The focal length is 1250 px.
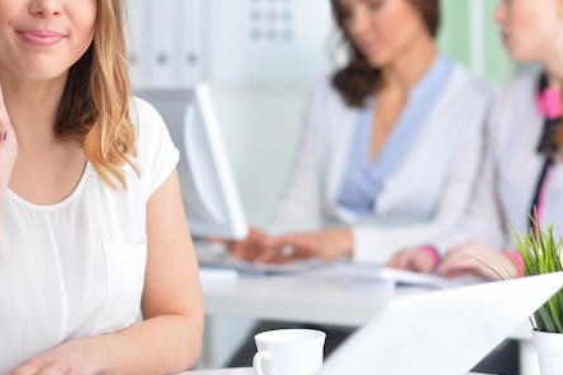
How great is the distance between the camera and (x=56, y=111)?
1.73 metres

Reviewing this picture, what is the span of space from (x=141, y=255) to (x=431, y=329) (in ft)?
2.22

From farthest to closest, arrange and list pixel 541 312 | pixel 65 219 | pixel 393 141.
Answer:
pixel 393 141
pixel 65 219
pixel 541 312

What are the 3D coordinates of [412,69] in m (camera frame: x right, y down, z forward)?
(0.34, -0.31, 3.29)

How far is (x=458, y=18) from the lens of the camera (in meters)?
4.10

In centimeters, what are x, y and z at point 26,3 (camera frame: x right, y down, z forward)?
(-33, -24, 158)

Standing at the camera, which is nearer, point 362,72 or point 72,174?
point 72,174

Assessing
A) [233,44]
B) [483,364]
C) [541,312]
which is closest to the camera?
[541,312]

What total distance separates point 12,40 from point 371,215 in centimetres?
173

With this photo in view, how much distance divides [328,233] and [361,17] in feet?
2.37

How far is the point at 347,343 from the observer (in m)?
1.04

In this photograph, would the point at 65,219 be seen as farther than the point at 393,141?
No

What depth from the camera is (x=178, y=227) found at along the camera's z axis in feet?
5.81

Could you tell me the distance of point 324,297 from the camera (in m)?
2.27

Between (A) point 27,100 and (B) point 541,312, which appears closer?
(B) point 541,312

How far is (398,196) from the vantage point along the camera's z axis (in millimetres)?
3126

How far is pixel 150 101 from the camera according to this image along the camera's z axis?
7.91ft

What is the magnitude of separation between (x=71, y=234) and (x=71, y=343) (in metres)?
0.18

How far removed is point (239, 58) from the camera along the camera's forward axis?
3874mm

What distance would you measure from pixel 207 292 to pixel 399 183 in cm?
89

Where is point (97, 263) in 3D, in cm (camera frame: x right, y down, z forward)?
(-25, 10, 167)

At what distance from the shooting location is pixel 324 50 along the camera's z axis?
3.88 m

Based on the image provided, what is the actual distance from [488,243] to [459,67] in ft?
1.77
